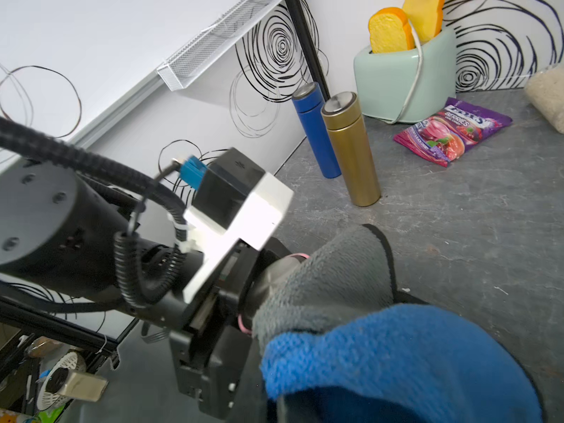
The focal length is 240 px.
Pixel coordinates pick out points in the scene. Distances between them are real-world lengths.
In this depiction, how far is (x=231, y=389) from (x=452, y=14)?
2.573 ft

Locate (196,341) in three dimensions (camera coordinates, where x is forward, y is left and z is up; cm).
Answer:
(14.1, 5.2, -7.3)

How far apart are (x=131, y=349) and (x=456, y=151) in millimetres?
860

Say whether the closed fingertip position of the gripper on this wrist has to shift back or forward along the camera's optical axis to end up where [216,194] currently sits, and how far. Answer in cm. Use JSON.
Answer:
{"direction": "forward", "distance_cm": 2.7}

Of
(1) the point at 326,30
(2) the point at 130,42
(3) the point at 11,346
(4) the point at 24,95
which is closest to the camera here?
(4) the point at 24,95

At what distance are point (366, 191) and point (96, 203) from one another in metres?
0.470

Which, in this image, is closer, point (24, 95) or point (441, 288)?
point (441, 288)

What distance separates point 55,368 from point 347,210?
0.784 meters

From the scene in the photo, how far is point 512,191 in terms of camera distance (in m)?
0.419

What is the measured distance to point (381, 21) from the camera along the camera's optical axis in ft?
1.745

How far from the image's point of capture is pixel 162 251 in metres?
0.154

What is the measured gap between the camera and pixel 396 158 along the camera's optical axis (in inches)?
22.92

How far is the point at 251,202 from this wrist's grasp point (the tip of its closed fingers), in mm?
61

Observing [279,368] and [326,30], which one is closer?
[279,368]

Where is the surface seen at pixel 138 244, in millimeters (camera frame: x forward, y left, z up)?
(112, 70, -15)

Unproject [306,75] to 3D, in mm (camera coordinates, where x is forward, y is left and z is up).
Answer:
(853, -84, 455)

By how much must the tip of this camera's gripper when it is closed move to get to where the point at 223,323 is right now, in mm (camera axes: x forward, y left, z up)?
(65, 36, -21)

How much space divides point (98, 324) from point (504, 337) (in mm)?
811

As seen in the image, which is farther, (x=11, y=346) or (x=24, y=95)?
(x=11, y=346)

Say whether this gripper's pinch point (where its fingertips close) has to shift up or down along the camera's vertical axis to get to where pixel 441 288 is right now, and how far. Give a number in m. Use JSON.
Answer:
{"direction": "down", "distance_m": 0.060}

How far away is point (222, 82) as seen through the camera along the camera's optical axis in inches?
25.86

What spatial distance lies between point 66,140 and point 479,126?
0.846m

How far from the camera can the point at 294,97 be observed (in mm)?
515

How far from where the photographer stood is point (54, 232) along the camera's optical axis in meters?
0.112

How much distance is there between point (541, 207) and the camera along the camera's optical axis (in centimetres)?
38.7

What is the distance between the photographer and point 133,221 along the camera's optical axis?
115 mm

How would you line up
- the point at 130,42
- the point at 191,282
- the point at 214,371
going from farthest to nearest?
the point at 130,42 > the point at 191,282 > the point at 214,371
